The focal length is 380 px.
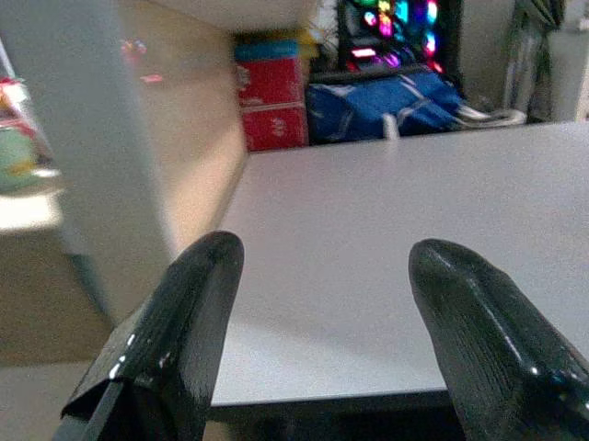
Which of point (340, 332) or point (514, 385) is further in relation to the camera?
point (340, 332)

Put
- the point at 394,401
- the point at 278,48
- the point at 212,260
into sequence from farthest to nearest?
1. the point at 278,48
2. the point at 394,401
3. the point at 212,260

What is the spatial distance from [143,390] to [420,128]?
2.954 feet

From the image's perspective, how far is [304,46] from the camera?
3.058 ft

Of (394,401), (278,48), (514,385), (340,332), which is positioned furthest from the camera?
(278,48)

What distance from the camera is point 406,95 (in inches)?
33.17

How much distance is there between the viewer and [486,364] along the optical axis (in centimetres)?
6.7

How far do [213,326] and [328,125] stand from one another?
2.770 ft

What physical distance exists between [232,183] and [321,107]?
0.333 m

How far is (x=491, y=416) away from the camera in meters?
0.065

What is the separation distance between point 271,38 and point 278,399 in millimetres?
850

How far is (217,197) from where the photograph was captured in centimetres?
55.8

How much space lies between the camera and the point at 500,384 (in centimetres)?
6.3

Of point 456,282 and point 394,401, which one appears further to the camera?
point 394,401

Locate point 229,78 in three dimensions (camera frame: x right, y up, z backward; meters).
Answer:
(-0.139, 0.284, -0.752)

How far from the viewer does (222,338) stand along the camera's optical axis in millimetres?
87

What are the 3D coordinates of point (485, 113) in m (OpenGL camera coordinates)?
(0.475, 0.271, -0.951)

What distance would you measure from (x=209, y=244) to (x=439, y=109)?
90.9cm

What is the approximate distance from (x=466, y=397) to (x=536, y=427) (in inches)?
0.70

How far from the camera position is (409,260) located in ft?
0.341

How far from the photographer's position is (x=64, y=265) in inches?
13.70

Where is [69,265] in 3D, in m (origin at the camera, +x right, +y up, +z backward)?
(-0.215, -0.043, -0.348)

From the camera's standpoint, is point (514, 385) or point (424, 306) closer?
point (514, 385)
